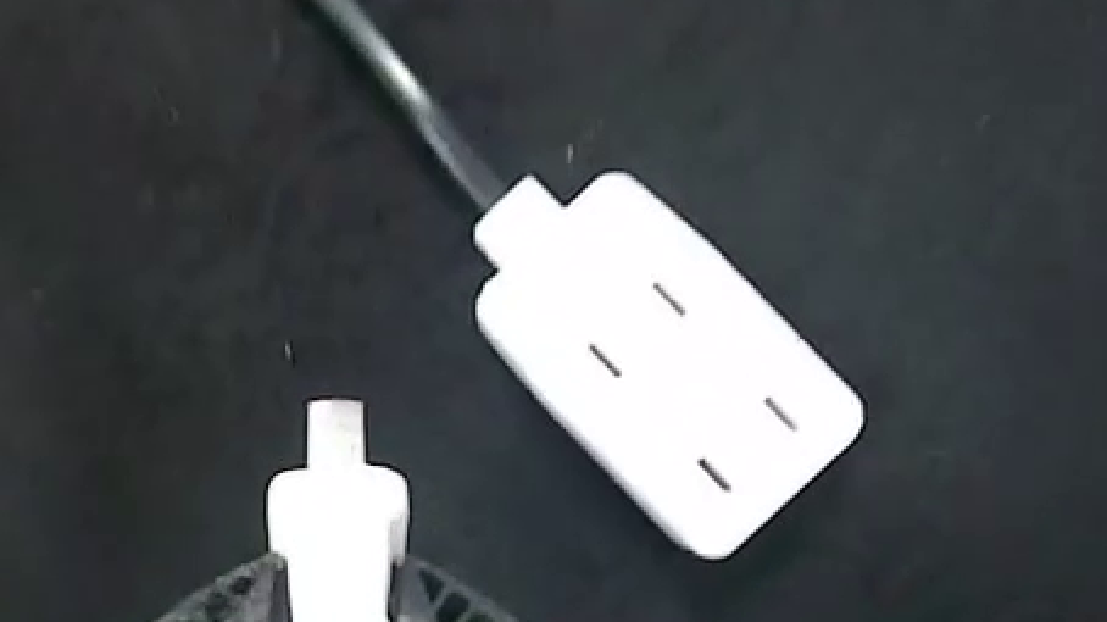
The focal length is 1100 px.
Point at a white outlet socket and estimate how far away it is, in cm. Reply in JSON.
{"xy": [664, 384], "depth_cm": 14.3}
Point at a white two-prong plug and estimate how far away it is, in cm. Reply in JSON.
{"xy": [335, 515], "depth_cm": 12.7}
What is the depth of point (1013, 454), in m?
0.163
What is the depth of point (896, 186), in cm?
16.3
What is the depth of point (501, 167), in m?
0.167
